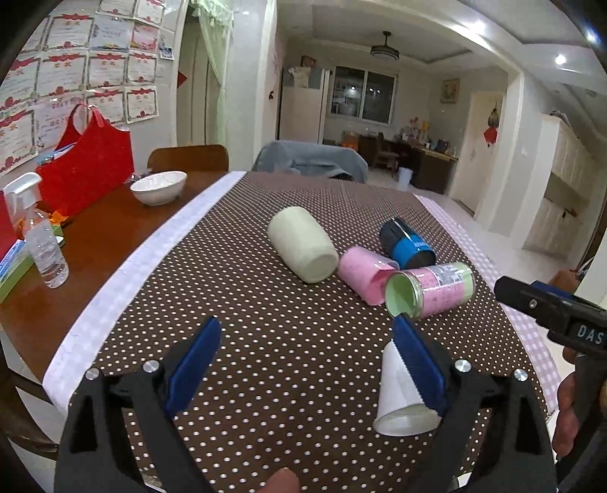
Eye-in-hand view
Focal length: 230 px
Q: Distance of the white bowl from the lens? In centimetres, please. Roughly is fine. Spell it out.
A: Fifty centimetres.
Q: What's the minimum gripper opening that fits around the pink cup? In centimetres, please. Roughly is fine. Spell it out.
A: Seven centimetres.
